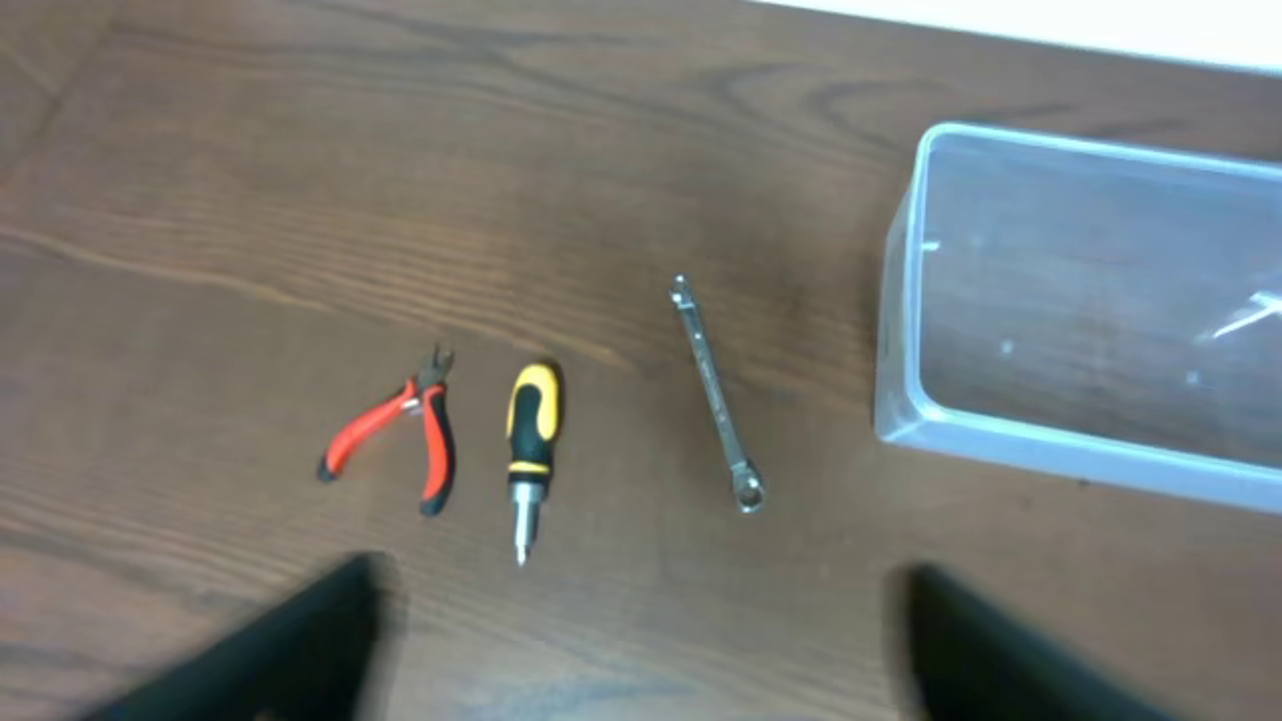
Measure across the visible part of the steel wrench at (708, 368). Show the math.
Real size ≈ 16.6 cm
Edge pixels: (677, 274), (755, 510)
Size in pixels = sqrt((755 - 677)^2 + (510 - 274)^2) = 249 px
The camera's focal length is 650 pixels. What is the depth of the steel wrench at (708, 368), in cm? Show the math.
Depth = focal length * real size / size in pixels = 650 * 16.6 / 249 = 43.3 cm
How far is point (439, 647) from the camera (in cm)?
37.5
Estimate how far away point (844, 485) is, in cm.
40.4
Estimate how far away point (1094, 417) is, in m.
0.416
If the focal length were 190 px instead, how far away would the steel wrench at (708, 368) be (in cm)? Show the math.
Depth = focal length * real size / size in pixels = 190 * 16.6 / 249 = 12.7 cm
